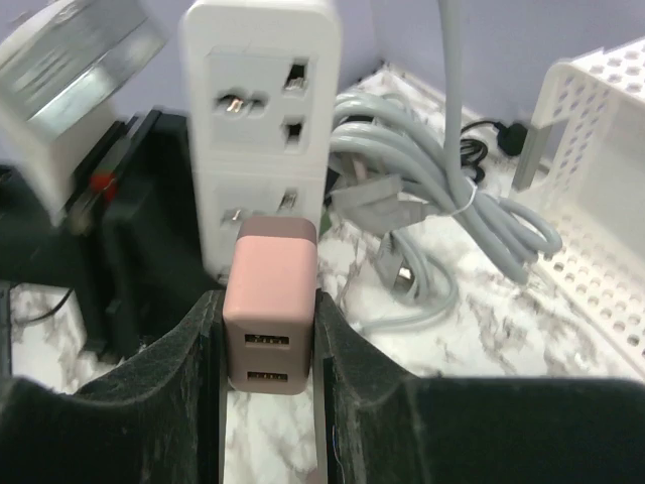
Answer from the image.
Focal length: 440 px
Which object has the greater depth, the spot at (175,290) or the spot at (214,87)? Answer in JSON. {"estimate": "spot at (175,290)"}
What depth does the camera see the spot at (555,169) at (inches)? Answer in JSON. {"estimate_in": 17.3}
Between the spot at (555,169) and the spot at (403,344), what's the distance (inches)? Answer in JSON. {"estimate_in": 8.9}
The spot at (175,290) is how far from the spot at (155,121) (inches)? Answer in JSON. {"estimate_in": 2.9}
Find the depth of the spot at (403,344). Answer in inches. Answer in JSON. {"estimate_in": 17.9}
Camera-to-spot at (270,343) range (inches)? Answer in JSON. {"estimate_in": 4.9}
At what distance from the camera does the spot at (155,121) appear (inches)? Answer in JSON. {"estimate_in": 7.3}
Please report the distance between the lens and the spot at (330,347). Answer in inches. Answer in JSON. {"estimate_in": 3.7}
